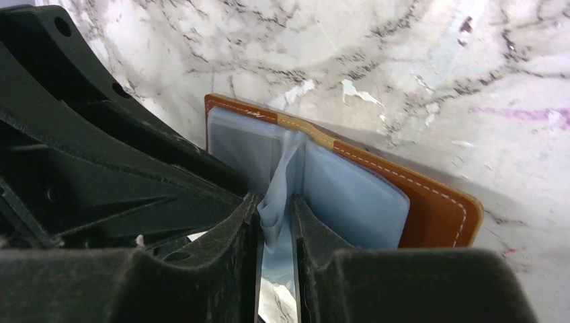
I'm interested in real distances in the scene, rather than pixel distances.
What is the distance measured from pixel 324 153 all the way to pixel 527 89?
74 millimetres

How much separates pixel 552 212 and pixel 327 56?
97 mm

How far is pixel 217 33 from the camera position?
16.9 cm

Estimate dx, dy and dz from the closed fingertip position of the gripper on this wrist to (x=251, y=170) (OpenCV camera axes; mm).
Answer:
(-15, -15, 16)

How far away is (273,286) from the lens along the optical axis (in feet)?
0.641

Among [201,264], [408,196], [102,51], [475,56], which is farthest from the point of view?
[102,51]

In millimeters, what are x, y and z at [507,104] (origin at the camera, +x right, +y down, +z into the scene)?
(69, -18, 91)

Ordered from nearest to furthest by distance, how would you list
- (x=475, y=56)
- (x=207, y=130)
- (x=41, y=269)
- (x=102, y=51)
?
(x=41, y=269) → (x=475, y=56) → (x=207, y=130) → (x=102, y=51)

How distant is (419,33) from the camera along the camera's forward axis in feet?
0.334

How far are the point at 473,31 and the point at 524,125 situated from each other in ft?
0.109

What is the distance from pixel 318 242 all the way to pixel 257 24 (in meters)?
0.116

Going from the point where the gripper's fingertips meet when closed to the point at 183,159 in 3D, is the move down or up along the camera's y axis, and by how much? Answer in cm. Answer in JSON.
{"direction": "up", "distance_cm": 2.1}

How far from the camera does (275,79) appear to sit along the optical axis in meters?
0.149

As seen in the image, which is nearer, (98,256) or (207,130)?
(98,256)

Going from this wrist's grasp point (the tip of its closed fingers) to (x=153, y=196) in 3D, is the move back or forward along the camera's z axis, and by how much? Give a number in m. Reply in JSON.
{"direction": "back", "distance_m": 0.019}

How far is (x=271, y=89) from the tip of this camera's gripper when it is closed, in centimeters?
5.8

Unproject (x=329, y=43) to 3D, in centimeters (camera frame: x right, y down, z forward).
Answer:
(1.8, -5.1, 12.5)

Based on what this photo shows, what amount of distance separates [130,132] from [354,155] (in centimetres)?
10.4

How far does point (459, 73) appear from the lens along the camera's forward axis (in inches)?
3.81

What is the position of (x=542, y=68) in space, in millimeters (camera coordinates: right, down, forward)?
(74, -27, 83)

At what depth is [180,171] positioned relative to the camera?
132 mm

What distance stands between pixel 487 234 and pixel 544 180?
0.026m

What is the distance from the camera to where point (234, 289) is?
80mm

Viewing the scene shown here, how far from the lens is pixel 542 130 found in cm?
8.7

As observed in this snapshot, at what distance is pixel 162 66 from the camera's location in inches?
8.56

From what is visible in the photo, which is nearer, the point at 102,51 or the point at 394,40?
the point at 394,40
